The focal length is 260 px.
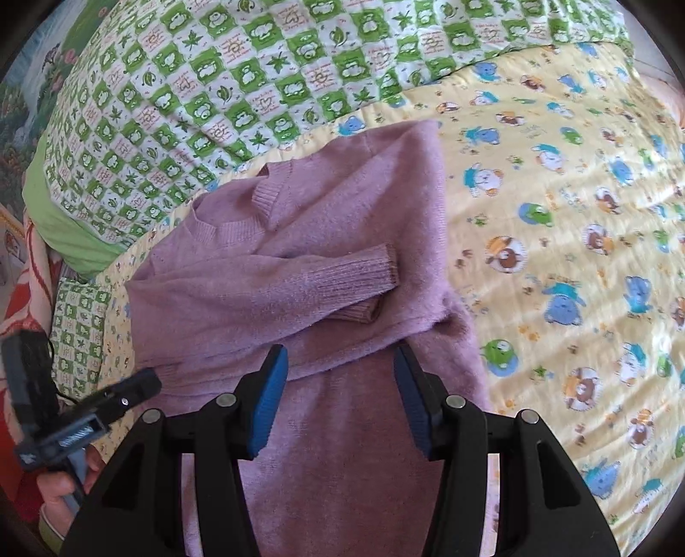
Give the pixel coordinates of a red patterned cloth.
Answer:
[26, 273]

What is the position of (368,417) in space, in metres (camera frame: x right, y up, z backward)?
(0.019, -0.093, -0.167)

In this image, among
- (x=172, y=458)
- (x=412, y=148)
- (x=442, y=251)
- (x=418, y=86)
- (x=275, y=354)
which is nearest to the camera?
(x=172, y=458)

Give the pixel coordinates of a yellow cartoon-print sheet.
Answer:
[556,214]

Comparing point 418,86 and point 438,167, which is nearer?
point 438,167

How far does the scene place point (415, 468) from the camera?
0.439 ft

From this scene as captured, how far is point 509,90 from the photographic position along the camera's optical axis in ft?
0.648

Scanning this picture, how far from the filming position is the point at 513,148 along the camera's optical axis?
175 millimetres

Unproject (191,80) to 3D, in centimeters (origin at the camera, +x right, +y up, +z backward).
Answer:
(-18.7, 25.3, -21.6)

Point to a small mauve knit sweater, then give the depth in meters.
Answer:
(299,273), 0.194 meters

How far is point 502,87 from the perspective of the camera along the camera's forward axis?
202 millimetres

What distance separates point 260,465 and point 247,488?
0.099ft

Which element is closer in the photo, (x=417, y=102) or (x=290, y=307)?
(x=290, y=307)

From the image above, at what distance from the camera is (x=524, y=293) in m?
0.152

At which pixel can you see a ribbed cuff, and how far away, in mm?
(376, 273), 175 mm

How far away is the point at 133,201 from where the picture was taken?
1.176 ft

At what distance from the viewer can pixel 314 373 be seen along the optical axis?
202mm

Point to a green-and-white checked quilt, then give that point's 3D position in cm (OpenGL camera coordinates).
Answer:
(256, 85), at (-10.4, 24.4, -24.6)

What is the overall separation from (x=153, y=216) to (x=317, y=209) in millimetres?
394

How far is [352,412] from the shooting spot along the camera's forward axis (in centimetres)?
17.5

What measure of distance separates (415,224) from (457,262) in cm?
4.5

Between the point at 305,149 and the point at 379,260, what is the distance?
212mm
